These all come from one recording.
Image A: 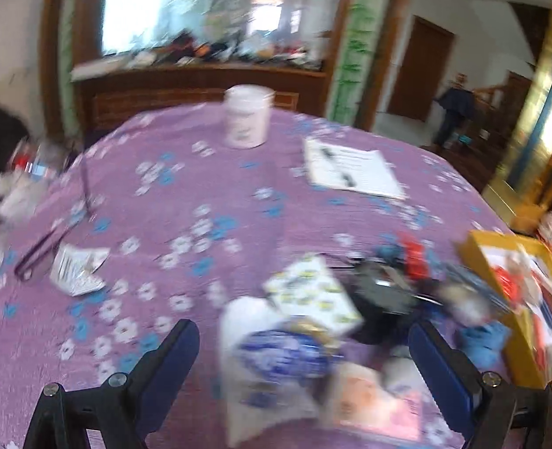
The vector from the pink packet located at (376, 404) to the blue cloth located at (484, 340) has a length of 14.3 centimeters.
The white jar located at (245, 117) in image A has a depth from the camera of 47.3 centimeters.
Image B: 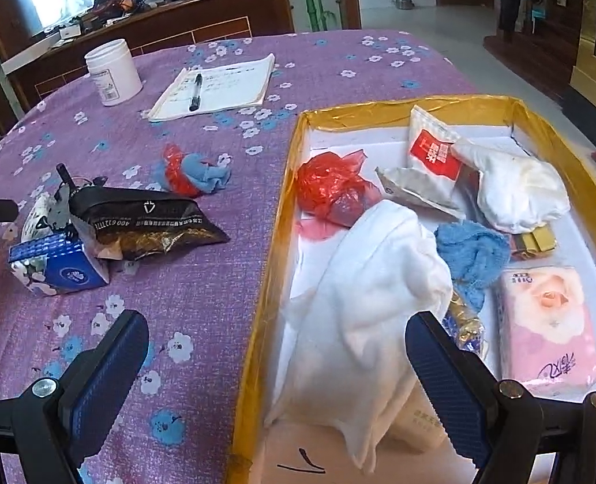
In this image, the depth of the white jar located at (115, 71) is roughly 51.0 centimeters.
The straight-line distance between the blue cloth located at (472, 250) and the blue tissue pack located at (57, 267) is 28.0 centimeters.
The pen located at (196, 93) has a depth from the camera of 49.4 centimeters.
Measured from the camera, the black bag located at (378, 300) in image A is 20.0 centimeters away.
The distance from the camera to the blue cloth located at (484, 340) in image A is 19.0 centimeters.
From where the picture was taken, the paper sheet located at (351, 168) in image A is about 49.9 centimeters away.
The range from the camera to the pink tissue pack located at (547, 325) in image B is 15.3 centimeters.
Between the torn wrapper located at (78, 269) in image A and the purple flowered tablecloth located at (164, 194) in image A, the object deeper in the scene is the purple flowered tablecloth.
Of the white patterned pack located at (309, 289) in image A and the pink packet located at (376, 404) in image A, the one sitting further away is the white patterned pack.
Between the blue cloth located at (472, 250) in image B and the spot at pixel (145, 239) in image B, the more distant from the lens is the spot at pixel (145, 239) in image B.
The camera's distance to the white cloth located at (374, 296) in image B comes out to 14.6 centimeters.
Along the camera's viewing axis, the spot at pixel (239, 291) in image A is 25.5 centimeters out.
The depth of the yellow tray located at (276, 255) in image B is 21.6 centimeters.
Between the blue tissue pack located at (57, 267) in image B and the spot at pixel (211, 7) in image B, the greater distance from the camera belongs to the spot at pixel (211, 7) in image B.
